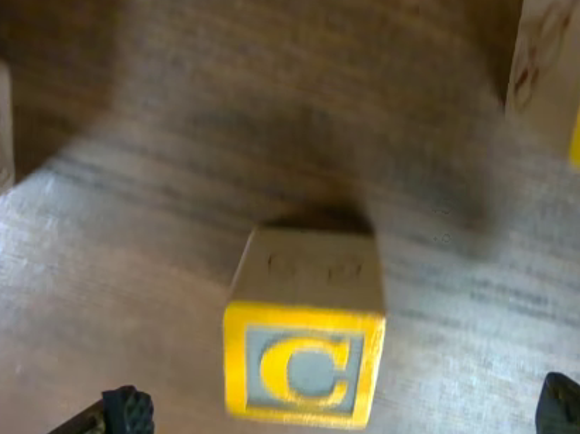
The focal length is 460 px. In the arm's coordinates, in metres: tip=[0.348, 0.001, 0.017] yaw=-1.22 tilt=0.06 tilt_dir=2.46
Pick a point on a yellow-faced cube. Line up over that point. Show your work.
Yellow-faced cube: pixel (305, 312)
Where the gripper would land: (324, 409)
Error right in the picture ≈ -0.004 m
Error up in the picture ≈ 0.027 m
Picture right, in the arm's axes = (cos(yaw), sin(yaw)) = (cos(-1.22), sin(-1.22)) = (0.344, -0.939)
Picture up, in the arm's axes = (-sin(yaw), cos(yaw)) = (0.939, 0.344)
Move = error right × picture right + error up × picture up = -0.004 × (0.344, -0.939) + 0.027 × (0.939, 0.344) = (0.024, 0.013) m
Target = tip + move = (0.348, 0.001) + (0.024, 0.013) = (0.372, 0.014) m
Distance to move = √(0.024² + 0.013²) = 0.027 m
Lined up to begin with (within 0.02 m)? 0.027 ≥ 0.02, so no
